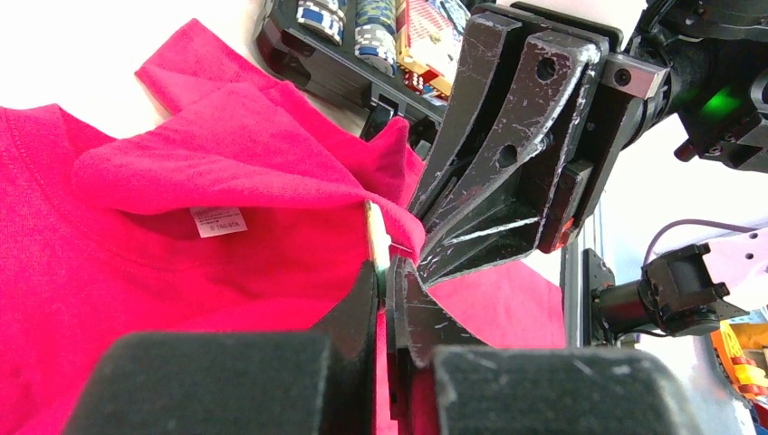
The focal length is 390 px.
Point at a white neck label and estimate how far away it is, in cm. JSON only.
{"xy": [217, 220], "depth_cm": 21.6}
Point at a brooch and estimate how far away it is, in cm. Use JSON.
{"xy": [375, 234], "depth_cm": 13.7}
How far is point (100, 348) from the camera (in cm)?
17.7
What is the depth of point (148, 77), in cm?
24.0
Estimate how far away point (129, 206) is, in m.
0.18
